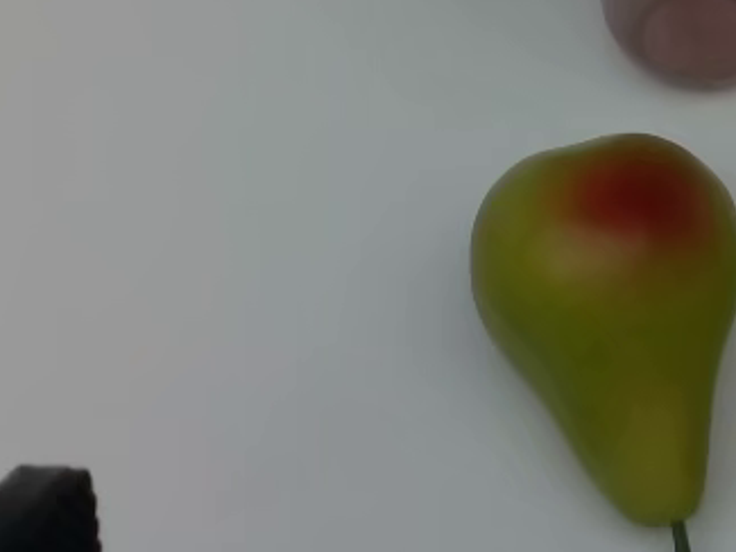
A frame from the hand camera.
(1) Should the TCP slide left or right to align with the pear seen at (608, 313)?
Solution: right
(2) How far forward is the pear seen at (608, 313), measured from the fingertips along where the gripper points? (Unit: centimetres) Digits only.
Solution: 19.1
